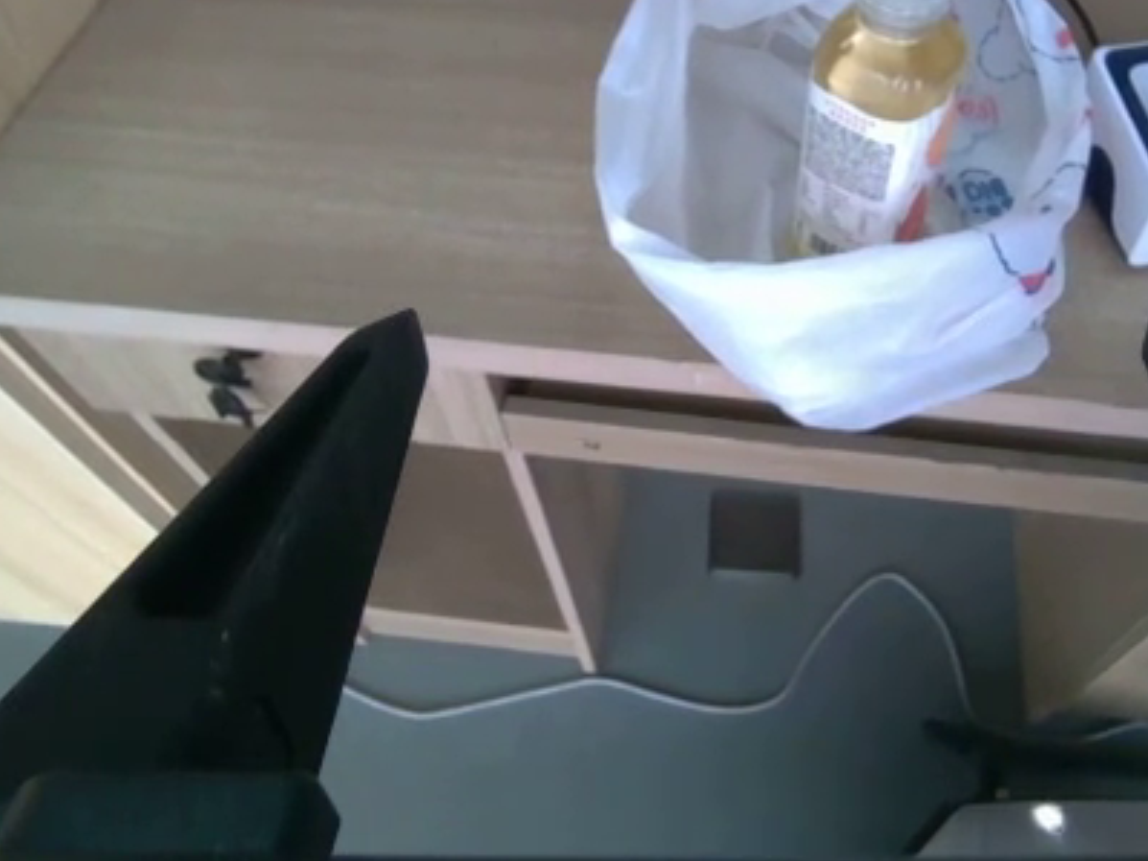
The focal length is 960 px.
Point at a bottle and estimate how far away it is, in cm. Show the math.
Pixel: (896, 47)
Opposite edges: (809, 86), (951, 111)
Apparent size = sqrt((951 - 809)^2 + (111 - 86)^2) = 144 px
Real size ≈ 6.3 cm
Depth = focal length * real size / apparent size = 960 * 6.3 / 144 = 42.0 cm
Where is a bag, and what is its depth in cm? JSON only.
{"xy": [870, 332], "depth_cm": 41.1}
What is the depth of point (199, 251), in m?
0.522
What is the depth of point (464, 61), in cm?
61.5
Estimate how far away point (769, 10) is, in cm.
59.9
